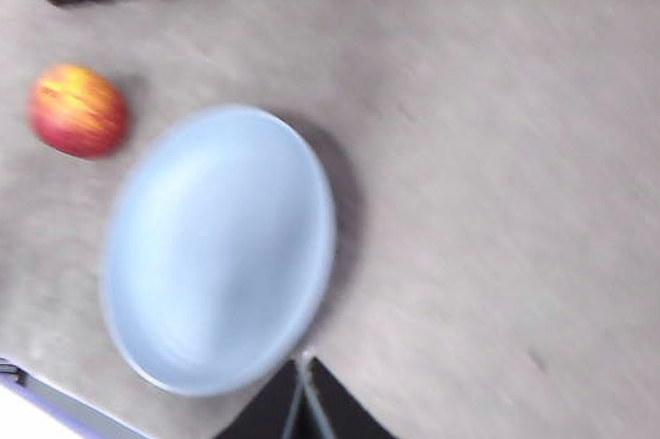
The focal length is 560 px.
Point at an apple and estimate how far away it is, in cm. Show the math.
Location: (77, 111)
Endpoints: (60, 151), (98, 74)
Span in the image = √((98 - 60)² + (151 - 74)²) = 86 px
Actual span ≈ 7.0 cm
Depth = focal length · actual span / span in the image = 560 · 7.0 / 86 = 45.6 cm
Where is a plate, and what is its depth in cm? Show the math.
Location: (220, 248)
Endpoints: (153, 383), (283, 123)
Span in the image = √((283 - 153)² + (383 - 123)²) = 291 px
Actual span ≈ 19.7 cm
Depth = focal length · actual span / span in the image = 560 · 19.7 / 291 = 37.9 cm
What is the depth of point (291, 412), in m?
0.101
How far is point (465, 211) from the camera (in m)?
0.321
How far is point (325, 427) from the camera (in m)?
0.096
